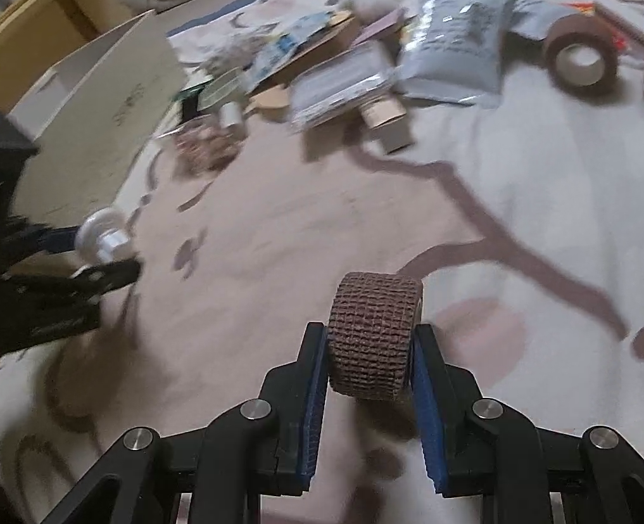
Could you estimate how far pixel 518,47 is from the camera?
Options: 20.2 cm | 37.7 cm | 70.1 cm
20.2 cm
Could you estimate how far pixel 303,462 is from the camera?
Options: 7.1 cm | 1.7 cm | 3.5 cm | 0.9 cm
7.1 cm
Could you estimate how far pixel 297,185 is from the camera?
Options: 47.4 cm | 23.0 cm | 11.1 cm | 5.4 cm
23.0 cm
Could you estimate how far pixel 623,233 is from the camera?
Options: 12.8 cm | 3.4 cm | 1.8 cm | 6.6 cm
12.8 cm
